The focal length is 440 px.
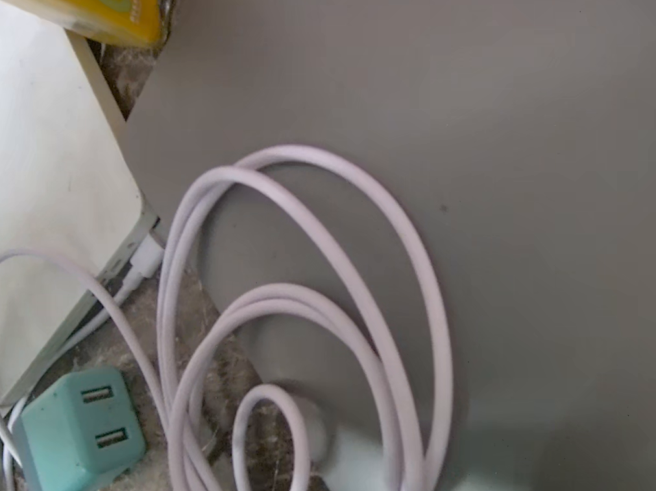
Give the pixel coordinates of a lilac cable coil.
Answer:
[305,305]

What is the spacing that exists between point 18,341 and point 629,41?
0.261 m

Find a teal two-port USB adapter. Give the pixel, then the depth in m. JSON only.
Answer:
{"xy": [84, 440], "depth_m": 0.177}

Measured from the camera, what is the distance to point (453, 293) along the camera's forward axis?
10.1cm

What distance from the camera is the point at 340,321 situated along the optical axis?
0.370ft

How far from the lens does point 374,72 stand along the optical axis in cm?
11.8

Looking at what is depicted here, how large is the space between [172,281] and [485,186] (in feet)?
0.344

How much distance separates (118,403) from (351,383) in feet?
0.407

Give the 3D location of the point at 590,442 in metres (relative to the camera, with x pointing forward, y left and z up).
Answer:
(0.082, -0.055, -0.039)

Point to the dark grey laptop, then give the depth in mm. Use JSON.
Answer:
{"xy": [642, 170], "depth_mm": 80}

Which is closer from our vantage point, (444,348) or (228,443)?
(444,348)

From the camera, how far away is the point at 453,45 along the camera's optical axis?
0.106 metres

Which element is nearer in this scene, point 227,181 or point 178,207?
point 227,181

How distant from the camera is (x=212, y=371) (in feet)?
0.566

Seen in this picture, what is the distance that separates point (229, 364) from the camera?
167 mm

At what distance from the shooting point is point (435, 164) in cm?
10.6

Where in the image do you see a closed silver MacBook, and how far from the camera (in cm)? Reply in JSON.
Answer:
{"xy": [0, 203], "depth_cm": 23.5}

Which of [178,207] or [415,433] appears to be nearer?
[415,433]

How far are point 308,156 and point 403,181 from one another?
3.0cm

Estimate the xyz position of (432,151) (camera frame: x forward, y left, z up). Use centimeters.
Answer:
(10.7, -2.6, 2.1)

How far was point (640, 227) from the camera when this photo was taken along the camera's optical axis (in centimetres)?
8.0
